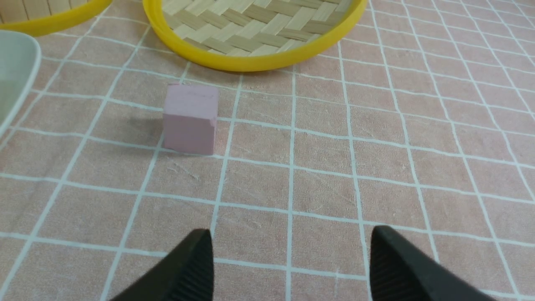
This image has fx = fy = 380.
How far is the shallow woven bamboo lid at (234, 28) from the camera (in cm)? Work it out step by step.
Actual span ≈ 15.3 cm
Opposite edges: (170, 28), (331, 28)
Span in pixels = 331 - 170 = 161 px
Distance = focal length * actual span / span in pixels = 380 * 15.3 / 161 = 36.1 cm
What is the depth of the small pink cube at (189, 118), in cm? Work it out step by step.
Actual span ≈ 4.7 cm
Opposite edges: (187, 152), (192, 85)
Span in pixels = sqrt((192 - 187)^2 + (152 - 85)^2) = 67 px
Distance = focal length * actual span / span in pixels = 380 * 4.7 / 67 = 26.7 cm
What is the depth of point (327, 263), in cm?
23.0
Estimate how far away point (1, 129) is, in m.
0.233
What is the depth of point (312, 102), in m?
0.332
